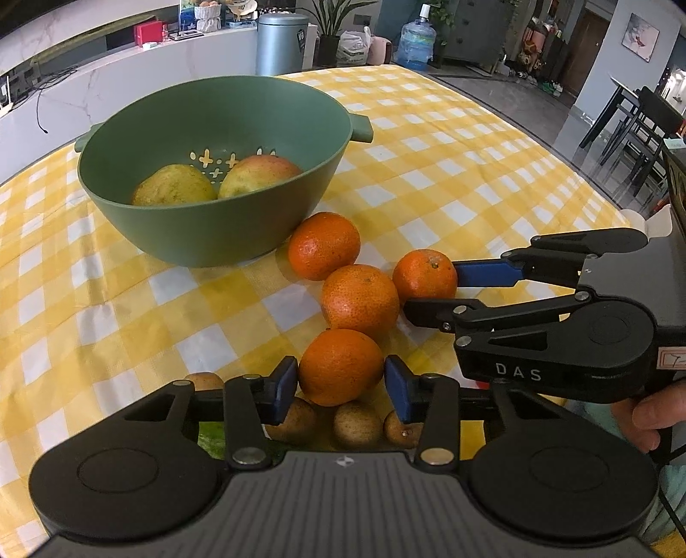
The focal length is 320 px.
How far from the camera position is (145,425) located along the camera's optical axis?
0.062m

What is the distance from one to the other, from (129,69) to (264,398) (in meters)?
1.627

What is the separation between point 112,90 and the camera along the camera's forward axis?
958 mm

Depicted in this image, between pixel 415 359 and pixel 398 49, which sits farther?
pixel 398 49

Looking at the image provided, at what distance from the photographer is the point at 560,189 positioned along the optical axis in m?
0.386

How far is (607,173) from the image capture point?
190.7 cm

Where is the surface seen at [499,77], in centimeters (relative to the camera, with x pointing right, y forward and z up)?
(181.9, 282.7, 245.4)

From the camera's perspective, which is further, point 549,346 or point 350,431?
point 350,431

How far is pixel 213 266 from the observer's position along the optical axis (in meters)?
0.207

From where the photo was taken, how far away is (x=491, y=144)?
416 millimetres

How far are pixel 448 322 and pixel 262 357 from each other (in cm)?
10.7

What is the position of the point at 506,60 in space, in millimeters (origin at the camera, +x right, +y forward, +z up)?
(2084, 2959, 2909)

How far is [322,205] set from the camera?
0.868 feet

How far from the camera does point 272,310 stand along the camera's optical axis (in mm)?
200

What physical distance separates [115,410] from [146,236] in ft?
0.336

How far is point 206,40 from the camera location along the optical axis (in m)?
1.100

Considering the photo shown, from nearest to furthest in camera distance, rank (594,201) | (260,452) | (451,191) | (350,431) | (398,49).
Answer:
(260,452) < (350,431) < (451,191) < (594,201) < (398,49)

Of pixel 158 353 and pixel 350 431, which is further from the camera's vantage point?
pixel 158 353

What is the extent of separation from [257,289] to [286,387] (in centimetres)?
10.2

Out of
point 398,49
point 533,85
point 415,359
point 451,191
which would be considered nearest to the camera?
point 415,359

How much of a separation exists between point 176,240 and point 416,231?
188 millimetres

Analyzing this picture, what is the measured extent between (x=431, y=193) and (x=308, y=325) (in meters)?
0.192

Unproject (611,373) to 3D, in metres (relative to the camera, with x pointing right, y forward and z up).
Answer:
(0.088, 0.075, -0.028)
